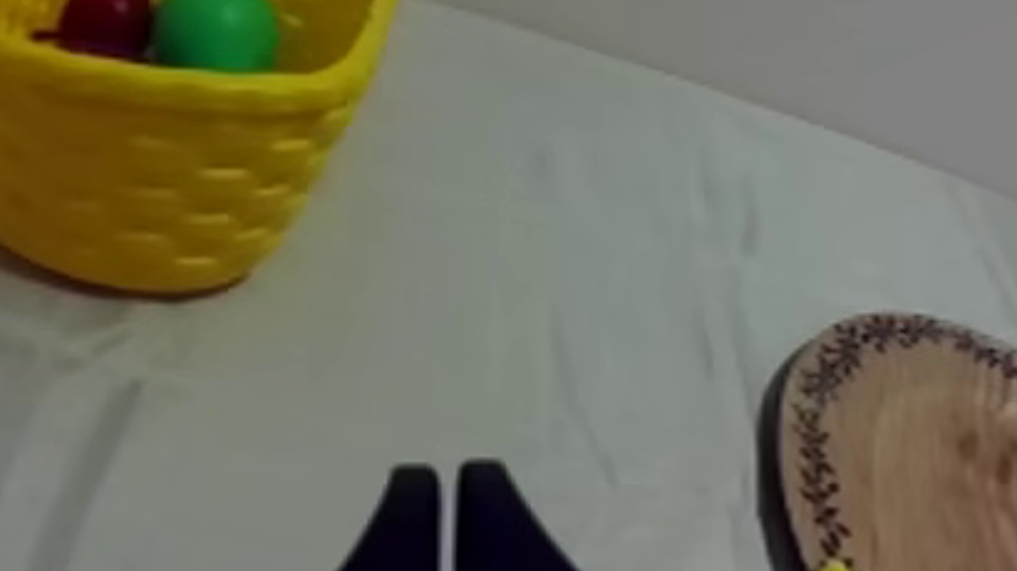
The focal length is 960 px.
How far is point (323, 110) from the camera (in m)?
0.334
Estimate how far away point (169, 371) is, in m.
0.358
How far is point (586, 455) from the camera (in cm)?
36.7
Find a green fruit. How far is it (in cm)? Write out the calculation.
Pixel: (214, 23)
Edges: (156, 15), (277, 27)
Apparent span = √((277 − 156)² + (27 − 15)²) = 122 px
Actual span ≈ 5.8 cm
Depth = focal length × actual span / apparent span = 960 × 5.8 / 122 = 45.6 cm
